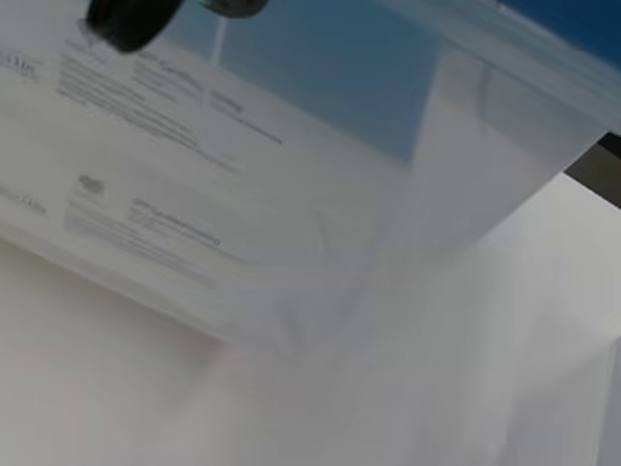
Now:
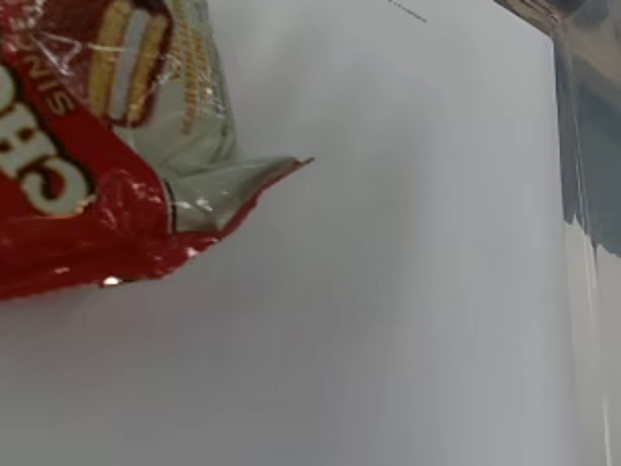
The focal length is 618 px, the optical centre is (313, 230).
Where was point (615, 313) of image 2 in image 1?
[578, 230]
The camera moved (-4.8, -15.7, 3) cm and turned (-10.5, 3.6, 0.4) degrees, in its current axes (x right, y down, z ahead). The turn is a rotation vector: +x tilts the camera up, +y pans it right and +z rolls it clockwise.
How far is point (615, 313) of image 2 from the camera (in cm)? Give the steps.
Match in image 1: (578, 230)
Lens distortion: small
With the camera's turn undone = (578, 230) rotated by (10.5, -3.6, -0.4) degrees = (537, 115)
Shift in y = 115 - 313 = -198 px
Pixels from centre = 115 - 230 = -115 px
Depth = (focal length * move down - pixels from centre * move ahead) / shift = (618 * (-15.7) - (-115) * 3) / (-198) = (-9702.6 - (-345)) / (-198) = -9357.6 / (-198) = 47.3 cm
